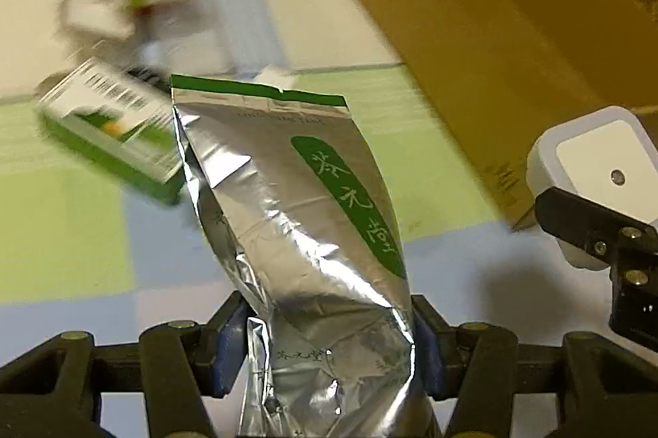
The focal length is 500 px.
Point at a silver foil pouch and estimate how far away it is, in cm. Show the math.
Location: (282, 177)
Opposite edges: (225, 271), (397, 234)
Span in pixels = sqrt((397 - 225)^2 + (271 - 234)^2) = 176 px
Real span ≈ 5.1 cm
Distance = focal length * real span / span in pixels = 500 * 5.1 / 176 = 14.5 cm
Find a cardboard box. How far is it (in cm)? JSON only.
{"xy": [513, 34], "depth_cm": 30.7}
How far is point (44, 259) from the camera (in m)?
0.258
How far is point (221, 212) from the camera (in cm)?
13.9
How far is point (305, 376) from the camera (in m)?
0.123
